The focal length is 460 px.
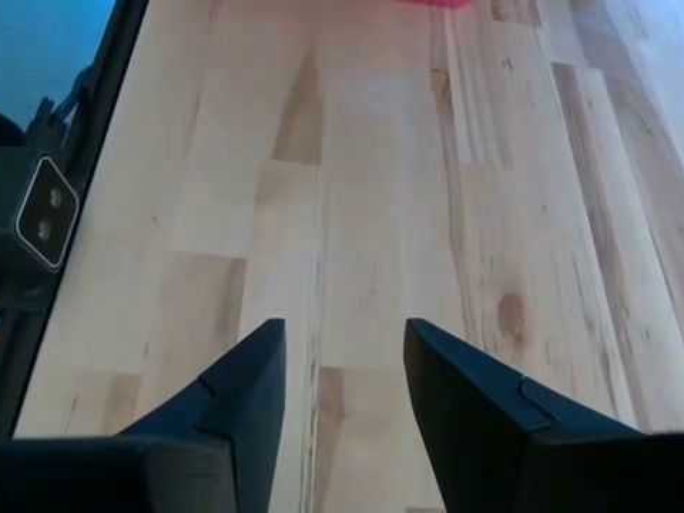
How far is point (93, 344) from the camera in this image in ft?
0.730

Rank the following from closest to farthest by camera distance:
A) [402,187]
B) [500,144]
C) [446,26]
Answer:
[402,187], [500,144], [446,26]

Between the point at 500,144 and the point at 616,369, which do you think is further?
the point at 500,144

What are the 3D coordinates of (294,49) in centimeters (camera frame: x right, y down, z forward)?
(-3.6, -15.2, 33.7)

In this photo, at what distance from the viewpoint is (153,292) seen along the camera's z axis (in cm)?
24.0

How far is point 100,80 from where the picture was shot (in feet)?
0.957

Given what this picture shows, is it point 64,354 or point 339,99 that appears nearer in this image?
point 64,354

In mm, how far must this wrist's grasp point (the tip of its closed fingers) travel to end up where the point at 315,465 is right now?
140

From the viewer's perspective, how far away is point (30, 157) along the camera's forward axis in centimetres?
19.7

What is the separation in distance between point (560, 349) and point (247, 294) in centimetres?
18.2

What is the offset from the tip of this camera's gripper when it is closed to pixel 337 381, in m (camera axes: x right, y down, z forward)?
(-0.005, 0.046, 0.131)

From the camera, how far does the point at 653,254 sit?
1.044 feet

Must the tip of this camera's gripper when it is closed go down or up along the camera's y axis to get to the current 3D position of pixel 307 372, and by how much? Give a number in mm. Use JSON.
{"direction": "down", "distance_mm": 42}

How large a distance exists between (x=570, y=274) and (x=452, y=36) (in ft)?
0.689

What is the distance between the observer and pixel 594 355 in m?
0.277

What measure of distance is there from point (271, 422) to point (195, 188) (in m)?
0.214

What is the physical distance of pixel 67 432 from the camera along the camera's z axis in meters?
0.204

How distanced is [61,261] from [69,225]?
0.019m

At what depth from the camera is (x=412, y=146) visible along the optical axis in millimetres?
319

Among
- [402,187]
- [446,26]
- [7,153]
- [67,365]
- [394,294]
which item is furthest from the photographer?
[446,26]

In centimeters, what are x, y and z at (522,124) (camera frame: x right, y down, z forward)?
(13.1, -9.6, 34.8)

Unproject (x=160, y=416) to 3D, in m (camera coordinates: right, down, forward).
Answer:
(-0.025, 0.022, 0.061)

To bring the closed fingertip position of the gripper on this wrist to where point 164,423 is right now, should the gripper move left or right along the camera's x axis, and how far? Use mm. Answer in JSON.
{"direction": "left", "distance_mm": 26}

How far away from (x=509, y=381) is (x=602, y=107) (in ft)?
1.214

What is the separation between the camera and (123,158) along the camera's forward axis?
0.270m

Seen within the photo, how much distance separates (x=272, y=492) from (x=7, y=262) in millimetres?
162

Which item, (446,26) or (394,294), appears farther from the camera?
(446,26)
